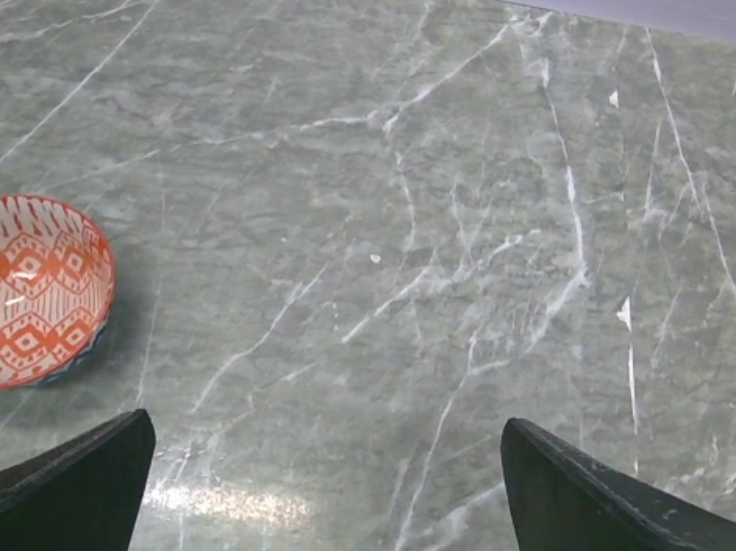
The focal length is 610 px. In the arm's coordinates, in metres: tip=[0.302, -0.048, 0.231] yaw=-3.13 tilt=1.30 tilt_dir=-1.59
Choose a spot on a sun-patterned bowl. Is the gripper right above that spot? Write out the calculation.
Sun-patterned bowl: pixel (2, 291)
Where the gripper would land: (298, 540)
Offset right in the picture: about -0.188 m
Offset up in the picture: about 0.141 m
Picture right, in the arm's axes = (cos(yaw), sin(yaw)) = (cos(-3.13), sin(-3.13)) = (-1.000, -0.012)
Picture up, in the arm's axes = (-sin(yaw), cos(yaw)) = (0.012, -1.000)
Move = offset right * picture right + offset up * picture up = -0.188 * (-1.000, -0.012) + 0.141 * (0.012, -1.000) = (0.190, -0.139) m
Target = tip + move = (0.302, -0.048) + (0.190, -0.139) = (0.492, -0.187) m
Distance to move = sqrt(0.190^2 + (-0.139)^2) = 0.235 m
Lined up (within 0.02 m)? 0.235 >= 0.02, so no
